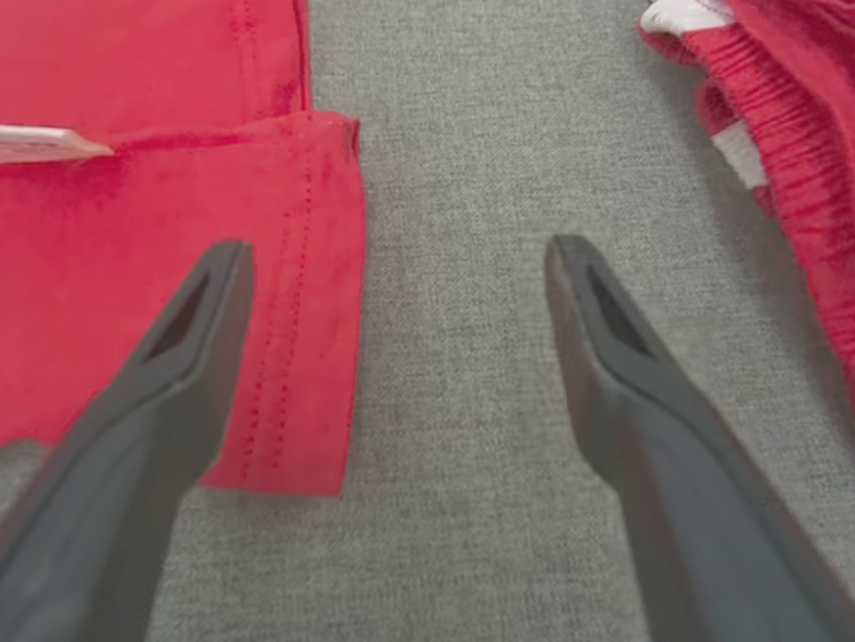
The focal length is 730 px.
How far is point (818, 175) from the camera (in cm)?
13.7
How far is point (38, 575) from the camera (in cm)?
6.0
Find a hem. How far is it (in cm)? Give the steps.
Position in the image: (302, 290)
Opposite edges: (270, 491), (357, 168)
Size in pixels = sqrt((357 - 270)^2 + (491 - 168)^2) = 335 px
True size ≈ 7.3 cm
Depth = focal length * true size / size in pixels = 730 * 7.3 / 335 = 15.9 cm
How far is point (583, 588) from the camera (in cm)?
13.5
